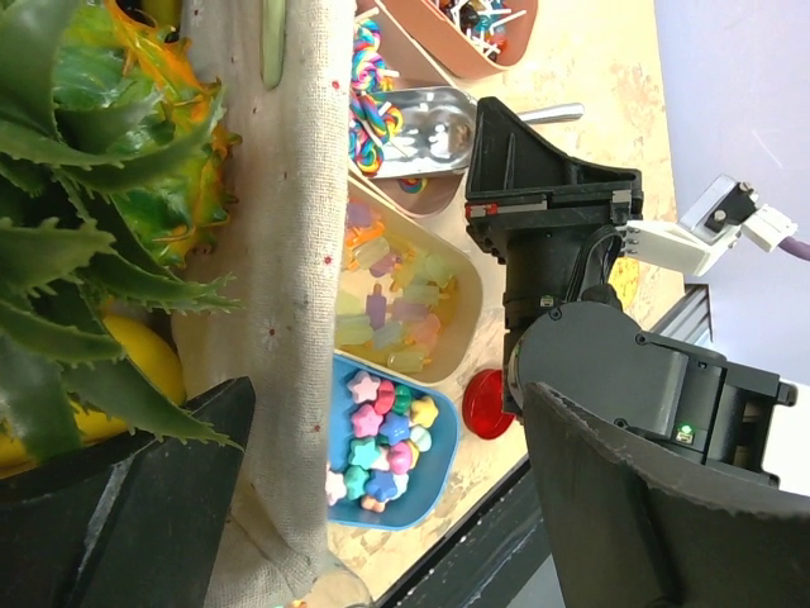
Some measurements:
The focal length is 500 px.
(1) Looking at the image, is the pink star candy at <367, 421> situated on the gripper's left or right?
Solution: Pretty sure it's left.
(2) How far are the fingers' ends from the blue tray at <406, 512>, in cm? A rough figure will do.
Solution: Close to 26cm.
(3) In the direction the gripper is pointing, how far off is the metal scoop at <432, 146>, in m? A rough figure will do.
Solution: Roughly 0.22m.
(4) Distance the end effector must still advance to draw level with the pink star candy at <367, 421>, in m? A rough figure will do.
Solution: 0.09m in the pointing direction.
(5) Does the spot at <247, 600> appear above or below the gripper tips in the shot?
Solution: In the shot, the spot at <247, 600> is below the gripper tips.
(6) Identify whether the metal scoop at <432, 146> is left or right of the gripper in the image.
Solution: From what I can see, right.
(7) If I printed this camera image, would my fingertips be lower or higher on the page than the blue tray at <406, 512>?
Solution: In the camera image, the fingertips appear higher than the blue tray at <406, 512>.
